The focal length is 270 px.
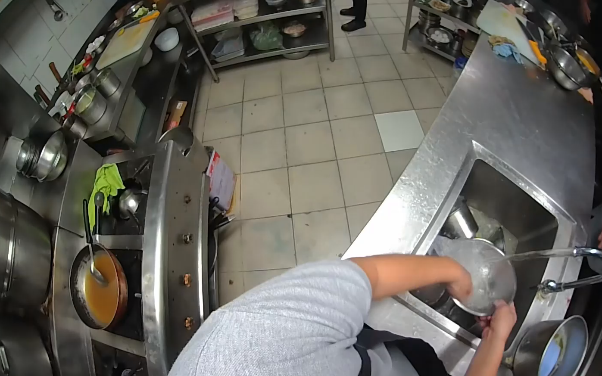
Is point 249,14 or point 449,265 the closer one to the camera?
point 449,265

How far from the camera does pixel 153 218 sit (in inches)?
30.54

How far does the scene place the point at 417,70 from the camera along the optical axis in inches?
70.48

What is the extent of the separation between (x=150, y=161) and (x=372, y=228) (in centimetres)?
79.4

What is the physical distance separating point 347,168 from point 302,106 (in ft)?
1.872

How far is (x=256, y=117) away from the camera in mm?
1825

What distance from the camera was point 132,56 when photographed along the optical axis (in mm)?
1011

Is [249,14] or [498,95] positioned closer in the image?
[498,95]

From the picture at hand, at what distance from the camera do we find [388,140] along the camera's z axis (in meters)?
1.594

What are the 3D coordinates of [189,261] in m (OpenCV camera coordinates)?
(-0.423, 0.283, 0.924)

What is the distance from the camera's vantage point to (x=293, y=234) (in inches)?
57.59

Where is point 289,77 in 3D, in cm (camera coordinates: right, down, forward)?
(-9.2, -83.0, 188.4)

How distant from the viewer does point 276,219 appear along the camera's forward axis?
1.500 meters

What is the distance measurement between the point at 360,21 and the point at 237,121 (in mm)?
1424

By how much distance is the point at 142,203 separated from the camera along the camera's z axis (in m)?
0.808

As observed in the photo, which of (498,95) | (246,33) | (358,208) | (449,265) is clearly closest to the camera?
(449,265)

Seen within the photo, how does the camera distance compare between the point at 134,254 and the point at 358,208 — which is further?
the point at 358,208

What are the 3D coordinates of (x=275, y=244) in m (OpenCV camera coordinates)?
(-0.143, 0.319, 1.472)

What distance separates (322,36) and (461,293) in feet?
6.332

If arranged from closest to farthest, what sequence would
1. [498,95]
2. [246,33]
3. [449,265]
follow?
[449,265] < [498,95] < [246,33]

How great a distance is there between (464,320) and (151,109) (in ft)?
5.813

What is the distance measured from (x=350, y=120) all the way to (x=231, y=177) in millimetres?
845

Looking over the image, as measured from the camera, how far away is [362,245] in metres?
0.562
